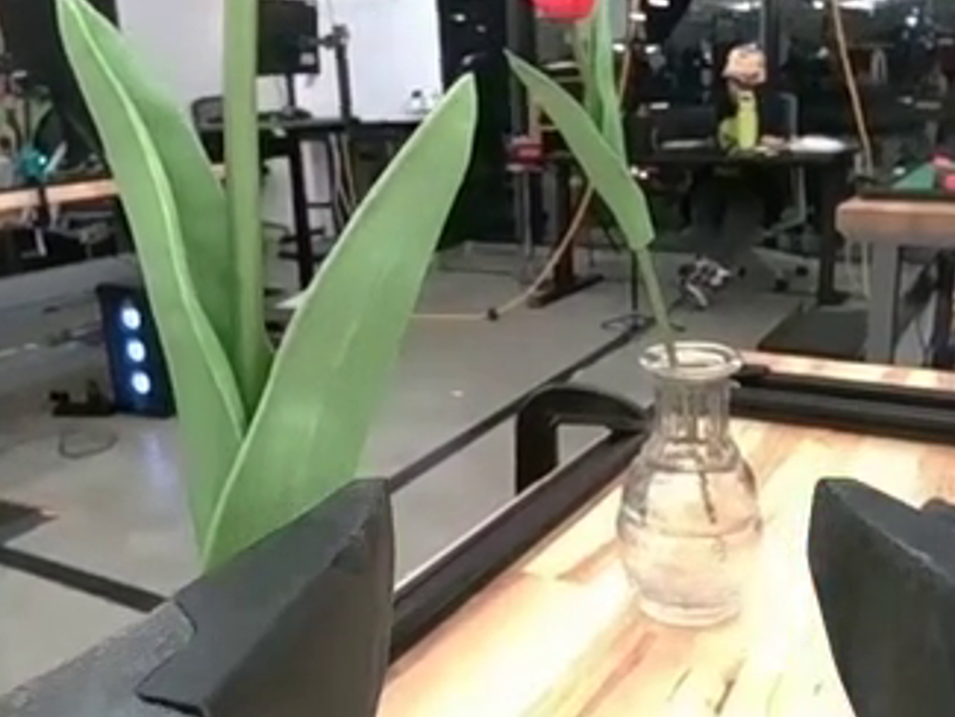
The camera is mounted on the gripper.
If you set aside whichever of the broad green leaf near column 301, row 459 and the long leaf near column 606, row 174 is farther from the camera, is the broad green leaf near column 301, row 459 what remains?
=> Yes
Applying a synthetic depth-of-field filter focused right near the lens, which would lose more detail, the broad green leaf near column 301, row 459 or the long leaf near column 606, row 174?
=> The long leaf
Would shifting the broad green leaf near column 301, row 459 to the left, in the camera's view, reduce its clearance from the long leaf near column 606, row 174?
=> No
